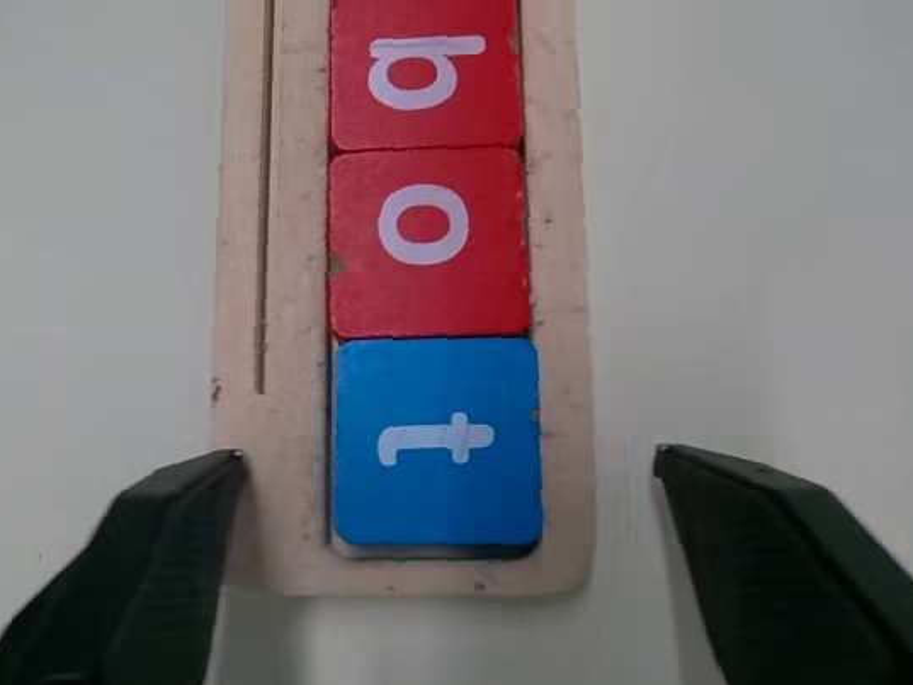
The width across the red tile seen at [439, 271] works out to 30 mm.
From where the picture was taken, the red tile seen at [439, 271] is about 104 mm away.
